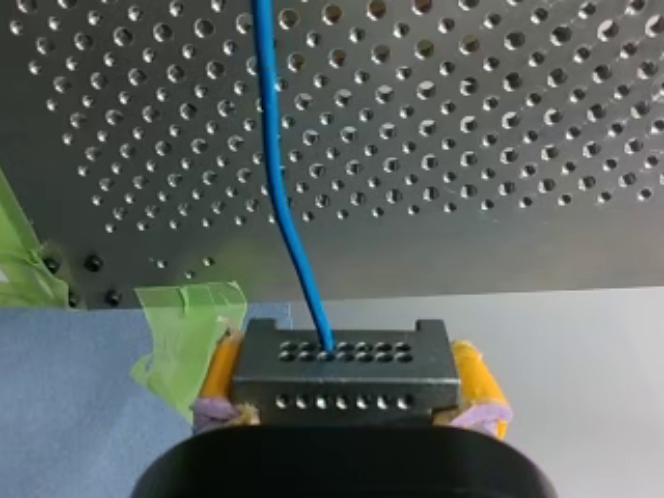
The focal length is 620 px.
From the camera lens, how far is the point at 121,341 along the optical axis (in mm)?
555

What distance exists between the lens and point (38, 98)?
0.326 metres

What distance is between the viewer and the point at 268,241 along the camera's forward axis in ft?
1.222

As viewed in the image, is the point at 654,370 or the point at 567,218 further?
the point at 654,370

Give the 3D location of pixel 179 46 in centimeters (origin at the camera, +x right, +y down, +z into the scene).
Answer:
(-7.2, -9.6, 30.1)

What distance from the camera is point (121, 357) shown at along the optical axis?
559mm

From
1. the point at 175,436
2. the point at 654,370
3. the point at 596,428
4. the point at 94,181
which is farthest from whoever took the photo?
the point at 175,436

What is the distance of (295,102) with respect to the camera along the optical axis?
313 millimetres

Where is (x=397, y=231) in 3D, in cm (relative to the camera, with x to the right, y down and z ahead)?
(3.8, -1.0, 35.8)

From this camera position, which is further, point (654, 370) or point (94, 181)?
point (654, 370)

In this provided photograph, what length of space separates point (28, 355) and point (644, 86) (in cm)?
51.7

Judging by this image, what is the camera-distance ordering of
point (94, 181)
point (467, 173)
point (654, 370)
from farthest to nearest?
point (654, 370), point (94, 181), point (467, 173)

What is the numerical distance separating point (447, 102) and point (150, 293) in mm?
227

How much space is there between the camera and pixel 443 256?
1.204ft

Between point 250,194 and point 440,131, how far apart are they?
110 mm

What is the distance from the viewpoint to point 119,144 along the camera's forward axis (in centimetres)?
33.8

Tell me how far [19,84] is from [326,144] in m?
0.158

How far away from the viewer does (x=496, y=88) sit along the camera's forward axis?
0.298 m

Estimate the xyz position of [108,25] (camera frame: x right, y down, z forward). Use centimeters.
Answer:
(-10.4, -10.4, 29.8)

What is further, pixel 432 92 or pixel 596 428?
pixel 596 428

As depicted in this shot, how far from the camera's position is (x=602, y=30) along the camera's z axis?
0.280 meters

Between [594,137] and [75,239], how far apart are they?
300 millimetres

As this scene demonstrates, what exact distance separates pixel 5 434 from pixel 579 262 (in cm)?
51.2
